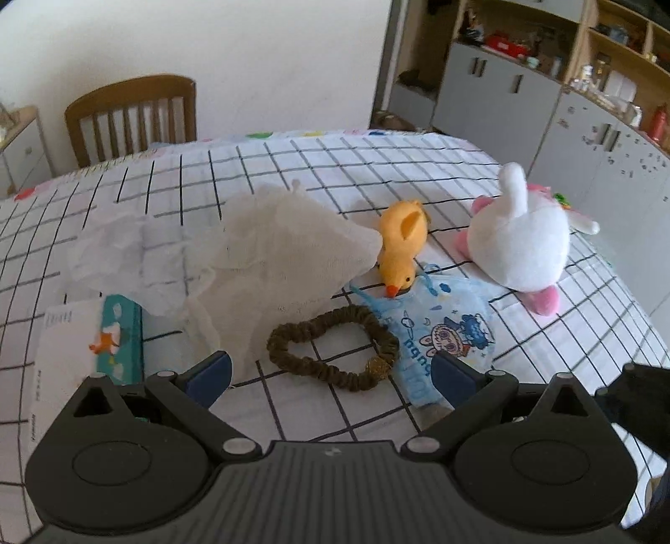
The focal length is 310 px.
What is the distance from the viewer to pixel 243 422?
16.2 centimetres

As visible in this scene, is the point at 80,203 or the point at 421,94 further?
the point at 421,94

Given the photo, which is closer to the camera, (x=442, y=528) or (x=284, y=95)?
(x=442, y=528)

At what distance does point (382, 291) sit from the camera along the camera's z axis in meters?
0.241

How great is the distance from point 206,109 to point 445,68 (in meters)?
2.062

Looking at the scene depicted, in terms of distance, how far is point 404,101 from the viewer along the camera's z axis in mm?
2535

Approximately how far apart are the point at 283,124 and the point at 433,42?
2213 mm

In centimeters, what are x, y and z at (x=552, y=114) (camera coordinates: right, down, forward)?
(138.2, -104.0, 140.0)

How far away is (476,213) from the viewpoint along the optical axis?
0.258 meters

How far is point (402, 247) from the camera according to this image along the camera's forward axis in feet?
0.837

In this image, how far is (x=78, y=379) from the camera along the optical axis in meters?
0.135

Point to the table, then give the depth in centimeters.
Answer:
[318, 167], 36.9 centimeters

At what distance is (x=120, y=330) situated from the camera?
0.166 m

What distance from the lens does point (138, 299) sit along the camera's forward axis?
195 mm

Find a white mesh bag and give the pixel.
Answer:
[285, 255]

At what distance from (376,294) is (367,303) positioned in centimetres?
1.9

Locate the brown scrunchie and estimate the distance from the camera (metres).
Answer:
(331, 347), 0.205 metres

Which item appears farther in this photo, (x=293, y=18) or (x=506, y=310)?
(x=293, y=18)

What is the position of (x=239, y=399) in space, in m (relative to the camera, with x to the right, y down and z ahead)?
(-0.055, 0.071, 0.172)

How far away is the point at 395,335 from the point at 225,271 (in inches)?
5.01
